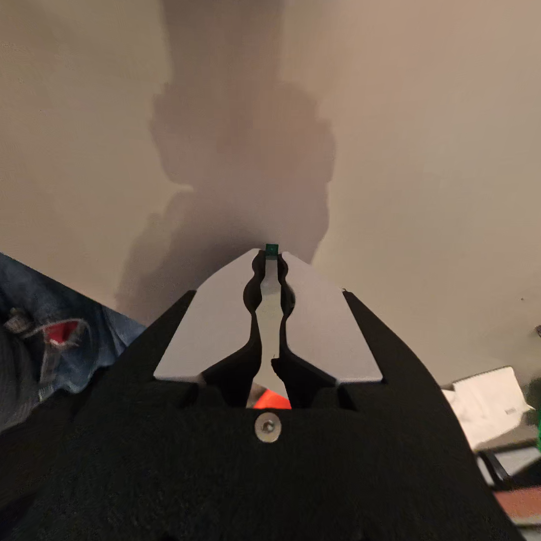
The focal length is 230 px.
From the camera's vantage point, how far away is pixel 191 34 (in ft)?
0.318

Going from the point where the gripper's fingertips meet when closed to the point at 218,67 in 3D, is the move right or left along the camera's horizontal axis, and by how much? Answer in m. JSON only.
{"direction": "left", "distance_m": 0.024}

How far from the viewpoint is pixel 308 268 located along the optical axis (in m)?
0.110

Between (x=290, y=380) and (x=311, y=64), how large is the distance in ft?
0.440

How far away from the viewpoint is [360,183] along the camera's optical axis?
136 mm

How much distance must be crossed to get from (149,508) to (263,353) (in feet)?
0.670

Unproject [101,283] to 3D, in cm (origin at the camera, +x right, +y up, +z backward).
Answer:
(-13.1, -1.0, -17.5)

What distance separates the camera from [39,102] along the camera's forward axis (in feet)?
0.357

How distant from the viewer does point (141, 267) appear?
168mm

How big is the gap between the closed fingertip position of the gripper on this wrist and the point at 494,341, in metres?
0.261

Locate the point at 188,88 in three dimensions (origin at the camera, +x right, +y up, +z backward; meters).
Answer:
(-0.039, 0.086, -0.107)

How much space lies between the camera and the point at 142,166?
0.417ft

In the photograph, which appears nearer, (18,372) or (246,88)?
(246,88)

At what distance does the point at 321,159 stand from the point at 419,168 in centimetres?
5.8

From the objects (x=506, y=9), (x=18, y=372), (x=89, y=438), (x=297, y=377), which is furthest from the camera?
(x=18, y=372)

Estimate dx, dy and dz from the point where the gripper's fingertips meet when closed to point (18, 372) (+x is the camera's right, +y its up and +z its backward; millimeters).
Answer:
(-231, -103, -64)

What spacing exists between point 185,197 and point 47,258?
4.49 inches

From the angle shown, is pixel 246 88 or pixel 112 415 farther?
pixel 246 88

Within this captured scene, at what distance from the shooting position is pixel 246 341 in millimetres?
73

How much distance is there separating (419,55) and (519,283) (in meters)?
0.193

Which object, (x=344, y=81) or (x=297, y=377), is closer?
(x=297, y=377)

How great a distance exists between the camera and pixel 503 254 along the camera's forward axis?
0.552 ft

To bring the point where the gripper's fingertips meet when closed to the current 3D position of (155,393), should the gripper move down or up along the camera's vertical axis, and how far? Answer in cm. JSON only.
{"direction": "down", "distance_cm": 4.2}

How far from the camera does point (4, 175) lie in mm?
127

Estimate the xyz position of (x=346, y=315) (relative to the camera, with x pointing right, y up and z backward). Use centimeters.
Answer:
(2.8, -1.7, -8.3)

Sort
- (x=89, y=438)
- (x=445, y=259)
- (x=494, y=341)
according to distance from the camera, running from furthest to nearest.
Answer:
(x=494, y=341) > (x=445, y=259) > (x=89, y=438)

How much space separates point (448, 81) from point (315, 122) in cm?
6.4
